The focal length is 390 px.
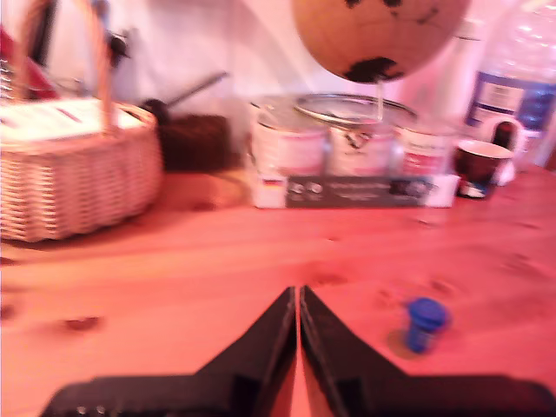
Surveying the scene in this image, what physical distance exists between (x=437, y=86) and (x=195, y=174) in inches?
19.10

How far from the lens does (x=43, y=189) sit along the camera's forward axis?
16.08 inches

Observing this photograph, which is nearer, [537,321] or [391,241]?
[537,321]

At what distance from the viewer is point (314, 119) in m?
0.573

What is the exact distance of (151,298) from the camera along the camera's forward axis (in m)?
0.385

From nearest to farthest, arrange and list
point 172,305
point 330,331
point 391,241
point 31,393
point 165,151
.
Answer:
point 330,331
point 31,393
point 172,305
point 391,241
point 165,151

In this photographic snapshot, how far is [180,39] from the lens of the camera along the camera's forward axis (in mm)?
666

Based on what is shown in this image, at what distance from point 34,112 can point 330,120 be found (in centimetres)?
38.0

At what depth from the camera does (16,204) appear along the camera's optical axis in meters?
0.410

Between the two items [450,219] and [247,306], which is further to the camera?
[450,219]

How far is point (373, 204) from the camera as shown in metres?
0.592

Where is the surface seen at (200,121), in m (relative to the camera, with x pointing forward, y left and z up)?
(0.661, 0.135, 0.153)

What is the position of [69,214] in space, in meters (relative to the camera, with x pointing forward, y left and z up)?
(0.435, 0.234, -0.002)

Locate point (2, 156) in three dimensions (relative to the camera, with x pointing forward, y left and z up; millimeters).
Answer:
(385, 273, 54)

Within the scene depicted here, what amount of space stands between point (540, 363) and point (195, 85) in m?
0.636

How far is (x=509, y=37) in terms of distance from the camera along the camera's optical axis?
2.240ft

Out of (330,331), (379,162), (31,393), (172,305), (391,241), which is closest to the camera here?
(330,331)

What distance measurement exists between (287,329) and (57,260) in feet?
1.343

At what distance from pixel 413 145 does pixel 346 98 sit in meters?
0.176

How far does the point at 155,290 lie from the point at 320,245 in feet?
0.672

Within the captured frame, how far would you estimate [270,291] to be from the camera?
1.340ft

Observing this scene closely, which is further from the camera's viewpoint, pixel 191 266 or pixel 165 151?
pixel 165 151

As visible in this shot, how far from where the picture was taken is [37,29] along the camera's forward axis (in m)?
0.587
